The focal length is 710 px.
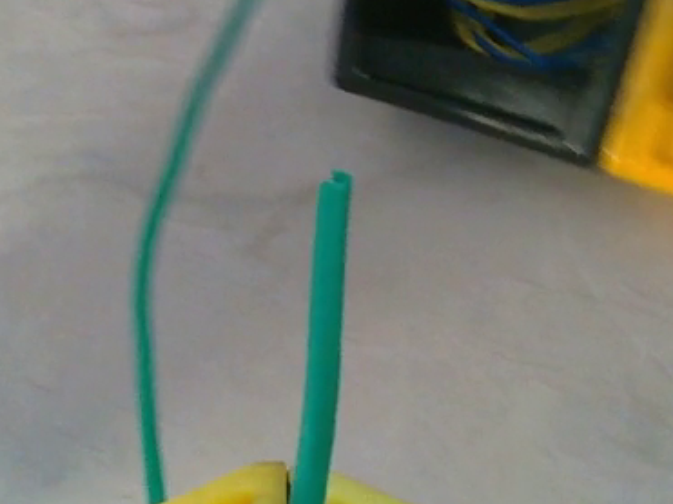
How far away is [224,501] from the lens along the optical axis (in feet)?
0.26

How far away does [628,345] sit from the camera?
0.26 m

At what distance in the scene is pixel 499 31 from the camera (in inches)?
12.16

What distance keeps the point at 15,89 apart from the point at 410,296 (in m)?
0.29

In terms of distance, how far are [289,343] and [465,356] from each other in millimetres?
70

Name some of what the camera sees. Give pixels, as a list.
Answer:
- green cable [316,325]

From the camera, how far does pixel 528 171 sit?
0.30m

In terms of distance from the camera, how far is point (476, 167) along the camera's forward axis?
1.014ft

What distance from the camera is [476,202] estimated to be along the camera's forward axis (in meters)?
0.30

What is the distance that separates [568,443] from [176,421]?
14.8 centimetres

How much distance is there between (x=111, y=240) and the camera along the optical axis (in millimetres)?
344

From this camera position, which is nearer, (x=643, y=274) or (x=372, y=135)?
(x=643, y=274)

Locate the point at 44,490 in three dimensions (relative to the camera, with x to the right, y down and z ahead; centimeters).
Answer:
(-12.1, 9.9, 28.7)

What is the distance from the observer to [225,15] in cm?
40.5

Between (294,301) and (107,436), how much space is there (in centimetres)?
9.6

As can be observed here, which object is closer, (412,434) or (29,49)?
(412,434)

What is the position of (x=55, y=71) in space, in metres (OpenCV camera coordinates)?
(-0.173, -0.111, 0.423)
